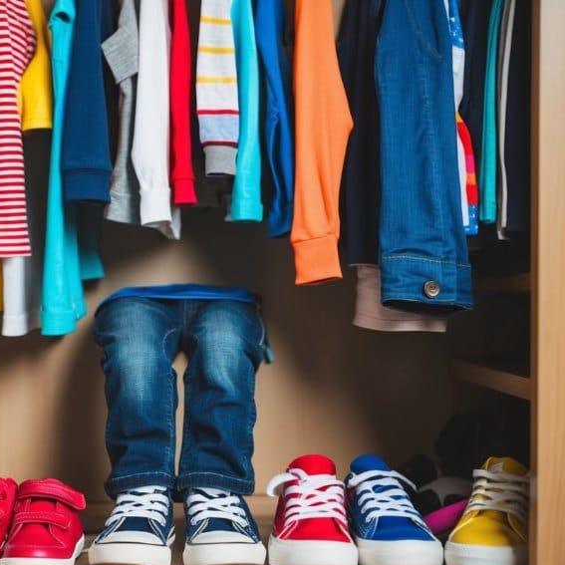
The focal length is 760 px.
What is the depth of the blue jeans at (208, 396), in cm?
122.0
